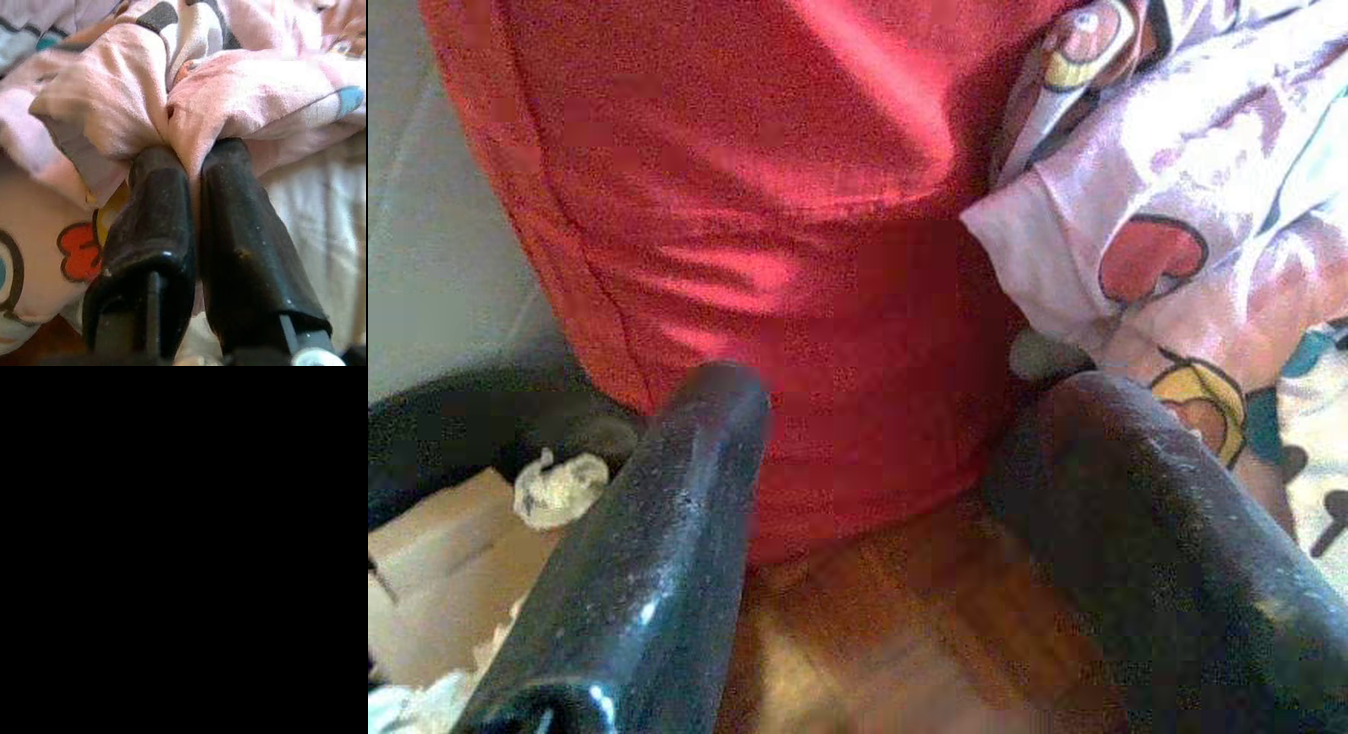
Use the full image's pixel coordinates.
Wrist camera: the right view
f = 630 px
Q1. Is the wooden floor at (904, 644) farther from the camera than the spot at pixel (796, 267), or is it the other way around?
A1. The wooden floor at (904, 644)

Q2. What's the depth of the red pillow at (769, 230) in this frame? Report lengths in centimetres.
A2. ~31.8 cm

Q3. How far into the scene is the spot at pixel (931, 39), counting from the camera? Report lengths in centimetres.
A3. ~26.6 cm

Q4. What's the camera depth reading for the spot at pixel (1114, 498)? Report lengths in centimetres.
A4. ~7.8 cm

